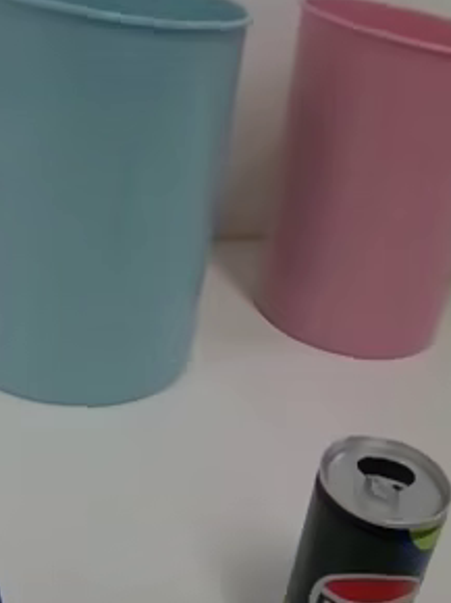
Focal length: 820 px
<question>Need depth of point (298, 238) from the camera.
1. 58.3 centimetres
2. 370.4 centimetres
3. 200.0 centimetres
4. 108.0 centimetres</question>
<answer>1</answer>
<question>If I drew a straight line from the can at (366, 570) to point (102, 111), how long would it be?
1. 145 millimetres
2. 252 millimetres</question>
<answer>2</answer>
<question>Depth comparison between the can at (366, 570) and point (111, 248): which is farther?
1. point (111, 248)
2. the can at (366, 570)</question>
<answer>1</answer>
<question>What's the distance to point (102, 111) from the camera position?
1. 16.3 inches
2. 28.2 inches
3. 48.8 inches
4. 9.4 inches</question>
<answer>1</answer>
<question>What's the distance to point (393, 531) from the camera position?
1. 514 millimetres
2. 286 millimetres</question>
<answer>2</answer>
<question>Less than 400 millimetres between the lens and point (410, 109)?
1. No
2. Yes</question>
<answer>1</answer>
